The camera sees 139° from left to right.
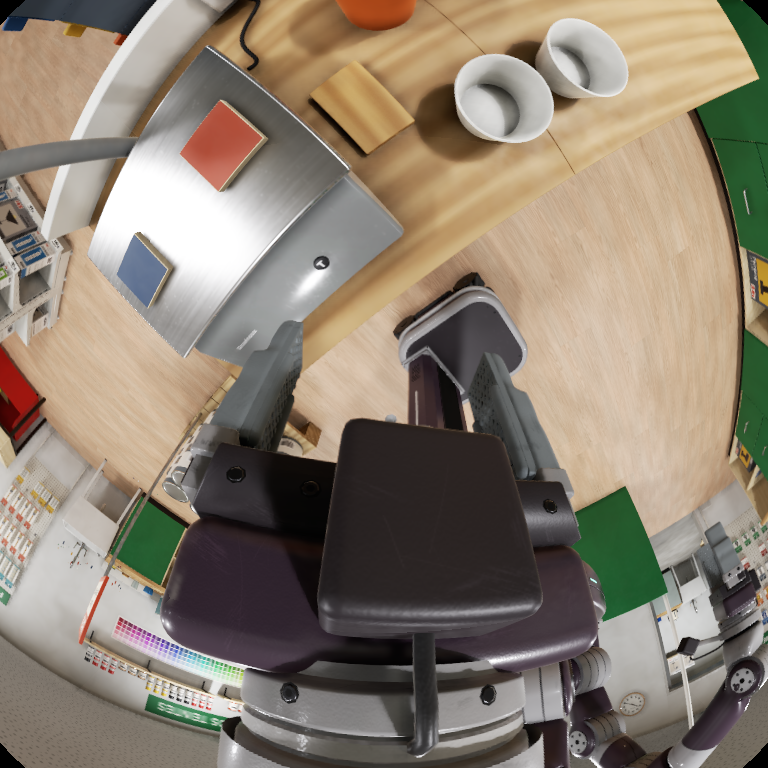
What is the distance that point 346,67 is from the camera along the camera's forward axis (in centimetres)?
22.9

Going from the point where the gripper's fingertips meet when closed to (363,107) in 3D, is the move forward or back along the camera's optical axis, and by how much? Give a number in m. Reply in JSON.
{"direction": "forward", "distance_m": 0.103}

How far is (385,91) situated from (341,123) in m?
0.064

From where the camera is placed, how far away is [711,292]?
3.450 feet

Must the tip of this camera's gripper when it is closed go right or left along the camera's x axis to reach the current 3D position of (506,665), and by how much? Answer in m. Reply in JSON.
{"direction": "right", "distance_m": 0.020}

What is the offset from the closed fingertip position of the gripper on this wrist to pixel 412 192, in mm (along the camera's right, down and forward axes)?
(31, -218, 174)

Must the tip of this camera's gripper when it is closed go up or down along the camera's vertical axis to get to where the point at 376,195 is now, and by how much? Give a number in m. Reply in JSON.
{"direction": "up", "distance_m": 0.216}

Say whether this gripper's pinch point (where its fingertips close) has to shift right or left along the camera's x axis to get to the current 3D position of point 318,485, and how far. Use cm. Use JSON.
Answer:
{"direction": "left", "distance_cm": 1.8}

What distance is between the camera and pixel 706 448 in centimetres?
173.7

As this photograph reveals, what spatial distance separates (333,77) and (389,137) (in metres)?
0.106

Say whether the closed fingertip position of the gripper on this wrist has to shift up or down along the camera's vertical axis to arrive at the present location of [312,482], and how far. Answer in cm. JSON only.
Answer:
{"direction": "down", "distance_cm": 3.4}

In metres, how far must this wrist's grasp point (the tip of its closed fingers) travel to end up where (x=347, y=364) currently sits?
1.379

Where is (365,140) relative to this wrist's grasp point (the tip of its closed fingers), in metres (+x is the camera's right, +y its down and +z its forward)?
(-0.025, -0.264, 0.128)

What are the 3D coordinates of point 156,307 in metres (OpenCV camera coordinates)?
(-0.290, -0.097, 0.324)

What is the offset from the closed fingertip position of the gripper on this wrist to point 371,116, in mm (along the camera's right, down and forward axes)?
(-18, -289, 110)

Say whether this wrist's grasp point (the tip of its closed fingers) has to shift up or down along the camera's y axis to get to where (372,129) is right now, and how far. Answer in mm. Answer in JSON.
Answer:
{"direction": "up", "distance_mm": 275}

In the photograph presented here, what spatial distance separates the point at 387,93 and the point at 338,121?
6.6 cm

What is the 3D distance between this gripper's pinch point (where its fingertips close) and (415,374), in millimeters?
935

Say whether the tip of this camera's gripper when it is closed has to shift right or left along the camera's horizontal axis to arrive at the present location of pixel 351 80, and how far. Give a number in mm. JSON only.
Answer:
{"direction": "left", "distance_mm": 40}

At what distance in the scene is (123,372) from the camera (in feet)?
5.475
